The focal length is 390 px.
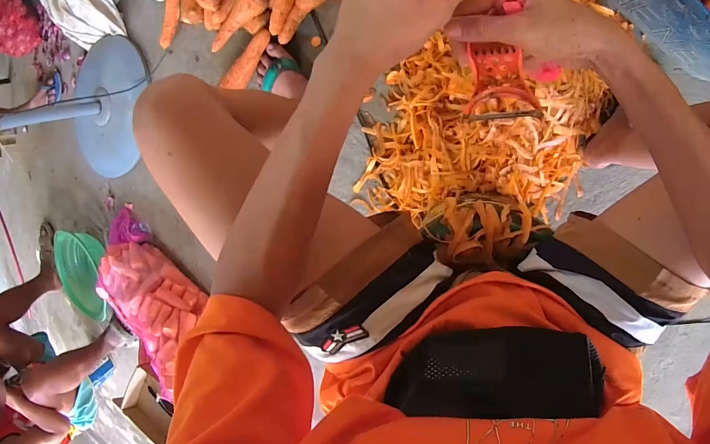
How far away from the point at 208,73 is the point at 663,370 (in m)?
1.432

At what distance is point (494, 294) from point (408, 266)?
0.104 metres

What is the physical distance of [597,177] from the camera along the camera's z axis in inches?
27.66

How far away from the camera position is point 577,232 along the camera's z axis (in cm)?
38.9

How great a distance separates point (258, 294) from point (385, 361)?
0.163 meters

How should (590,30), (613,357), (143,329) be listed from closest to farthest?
(590,30)
(613,357)
(143,329)

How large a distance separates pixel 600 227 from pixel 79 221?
1581 millimetres

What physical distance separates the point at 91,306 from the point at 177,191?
1.337 meters

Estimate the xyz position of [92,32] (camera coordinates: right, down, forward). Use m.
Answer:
(-0.845, -0.525, 0.879)

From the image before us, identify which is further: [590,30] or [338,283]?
[338,283]

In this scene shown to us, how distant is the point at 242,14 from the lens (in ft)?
2.332

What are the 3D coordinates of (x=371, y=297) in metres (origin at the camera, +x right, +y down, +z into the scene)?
(0.016, 0.080, 0.402)

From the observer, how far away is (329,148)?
0.278 m

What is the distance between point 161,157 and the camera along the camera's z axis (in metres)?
0.329

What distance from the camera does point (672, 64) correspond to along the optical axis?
0.566 meters

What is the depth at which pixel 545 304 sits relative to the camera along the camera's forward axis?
354 mm

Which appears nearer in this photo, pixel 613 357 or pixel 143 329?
pixel 613 357

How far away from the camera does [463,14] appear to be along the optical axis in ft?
0.892

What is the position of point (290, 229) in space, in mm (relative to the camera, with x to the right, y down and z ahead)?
(-51, 6, 299)

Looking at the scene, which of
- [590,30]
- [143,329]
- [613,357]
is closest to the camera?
[590,30]

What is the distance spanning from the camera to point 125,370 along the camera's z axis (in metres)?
1.362

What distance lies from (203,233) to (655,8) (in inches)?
30.22
